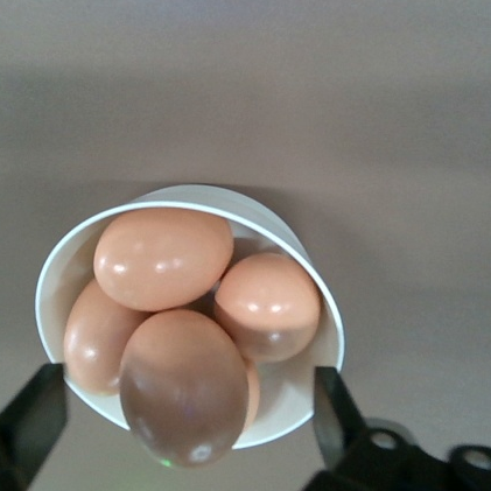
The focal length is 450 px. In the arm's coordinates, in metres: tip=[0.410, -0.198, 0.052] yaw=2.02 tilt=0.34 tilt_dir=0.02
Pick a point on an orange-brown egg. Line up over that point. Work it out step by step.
Orange-brown egg: at (182, 387)
Spot straight below the gripper: (193, 378)
Gap right in the image ≈ 0.000 m
Gap up in the image ≈ 0.012 m
Image right, in the arm's axes = (cos(yaw), sin(yaw)) = (cos(2.02), sin(2.02)) = (-0.434, 0.901)
Image up, in the arm's axes = (-sin(yaw), cos(yaw)) = (-0.901, -0.434)
Move = gap right × image right + gap up × image up = 0.000 × (-0.434, 0.901) + 0.012 × (-0.901, -0.434) = (-0.011, -0.005) m
Goal = tip + move = (0.410, -0.198) + (-0.011, -0.005) = (0.399, -0.203) m
Length of the move = √((-0.011)² + (-0.005)²) = 0.012 m
Lined up before the move (within 0.02 m)? 0.012 < 0.02, so yes
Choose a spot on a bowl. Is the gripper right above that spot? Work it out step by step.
Bowl: at (286, 381)
Spot straight below the gripper: (193, 378)
Gap right in the image ≈ 0.035 m
Gap up in the image ≈ -0.018 m
Image right, in the arm's axes = (cos(yaw), sin(yaw)) = (cos(2.02), sin(2.02)) = (-0.434, 0.901)
Image up, in the arm's axes = (-sin(yaw), cos(yaw)) = (-0.901, -0.434)
Move = gap right × image right + gap up × image up = 0.035 × (-0.434, 0.901) + (-0.018) × (-0.901, -0.434) = (0.001, 0.039) m
Goal = tip + move = (0.410, -0.198) + (0.001, 0.039) = (0.411, -0.159) m
Length of the move = √(0.001² + 0.039²) = 0.039 m
Lined up (within 0.02 m)? 0.039 ≥ 0.02, so no
